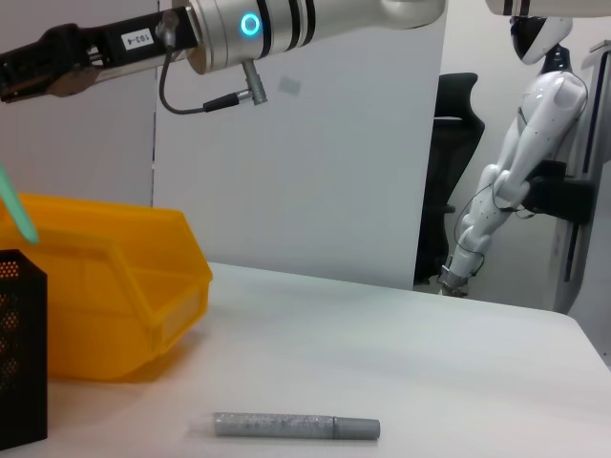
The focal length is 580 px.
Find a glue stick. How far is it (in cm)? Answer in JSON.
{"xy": [297, 426], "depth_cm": 39.5}
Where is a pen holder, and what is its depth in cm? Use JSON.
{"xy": [19, 354], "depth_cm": 35.4}
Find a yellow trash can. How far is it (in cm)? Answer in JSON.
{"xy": [115, 287], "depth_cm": 43.1}
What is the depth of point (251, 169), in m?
0.85
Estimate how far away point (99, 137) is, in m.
0.80
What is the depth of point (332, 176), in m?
0.83
